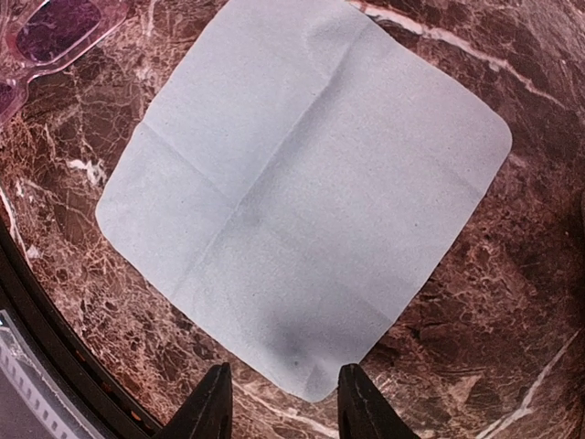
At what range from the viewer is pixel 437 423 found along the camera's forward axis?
0.107 meters

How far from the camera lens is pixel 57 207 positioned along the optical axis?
0.460ft

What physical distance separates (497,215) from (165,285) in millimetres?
137

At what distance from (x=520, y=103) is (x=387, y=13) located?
0.208 feet

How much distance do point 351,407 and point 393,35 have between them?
12.9cm

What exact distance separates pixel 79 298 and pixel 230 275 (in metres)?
0.094

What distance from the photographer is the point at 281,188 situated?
114mm

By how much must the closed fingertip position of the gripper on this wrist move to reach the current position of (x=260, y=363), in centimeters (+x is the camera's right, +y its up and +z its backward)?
(-1.0, -0.7, -2.7)

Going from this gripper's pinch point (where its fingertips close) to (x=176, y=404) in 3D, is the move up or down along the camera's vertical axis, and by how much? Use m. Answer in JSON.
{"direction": "down", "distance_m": 0.041}

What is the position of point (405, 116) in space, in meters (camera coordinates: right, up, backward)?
(0.044, 0.037, -0.103)

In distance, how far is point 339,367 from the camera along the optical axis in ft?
0.375

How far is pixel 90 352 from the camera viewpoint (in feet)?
0.469

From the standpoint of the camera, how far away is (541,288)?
0.311ft

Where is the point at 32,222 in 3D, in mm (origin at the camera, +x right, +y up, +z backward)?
(-151, -1, -147)

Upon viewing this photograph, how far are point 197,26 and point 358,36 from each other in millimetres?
69

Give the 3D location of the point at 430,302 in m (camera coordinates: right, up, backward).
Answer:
(0.055, -0.030, -0.106)

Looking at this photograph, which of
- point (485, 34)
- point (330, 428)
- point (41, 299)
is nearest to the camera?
point (485, 34)

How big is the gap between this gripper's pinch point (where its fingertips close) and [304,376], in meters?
0.028

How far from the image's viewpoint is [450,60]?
9.7cm

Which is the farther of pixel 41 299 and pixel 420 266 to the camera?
pixel 41 299

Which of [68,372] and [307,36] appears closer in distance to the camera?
[307,36]

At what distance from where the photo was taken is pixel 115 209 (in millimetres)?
130

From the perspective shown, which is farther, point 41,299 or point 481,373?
point 41,299

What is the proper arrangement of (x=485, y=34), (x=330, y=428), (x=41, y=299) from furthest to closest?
(x=41, y=299), (x=330, y=428), (x=485, y=34)

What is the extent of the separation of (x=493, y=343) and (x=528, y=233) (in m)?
0.046

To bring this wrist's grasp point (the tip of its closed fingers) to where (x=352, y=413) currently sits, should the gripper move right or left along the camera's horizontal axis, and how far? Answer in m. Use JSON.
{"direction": "right", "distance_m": 0.020}

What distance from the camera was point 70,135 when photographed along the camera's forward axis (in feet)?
0.444
